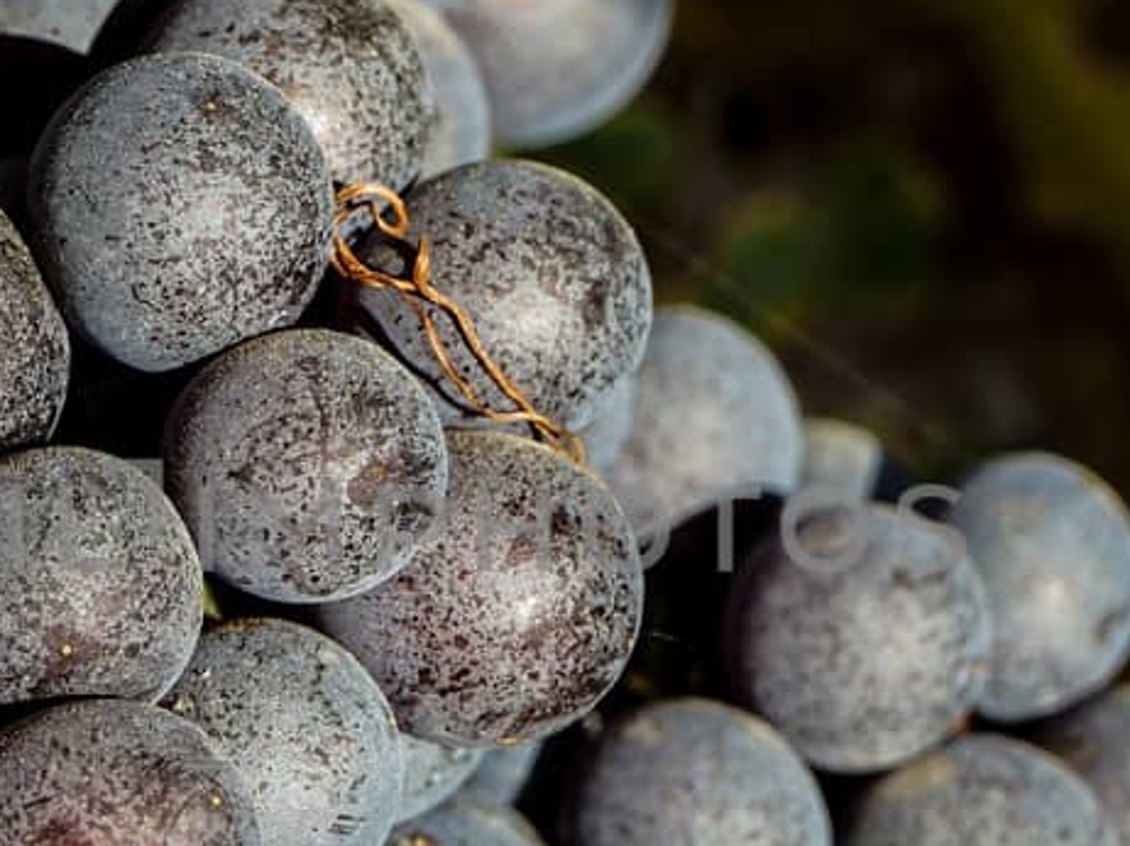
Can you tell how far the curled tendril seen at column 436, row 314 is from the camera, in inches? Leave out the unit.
9.7
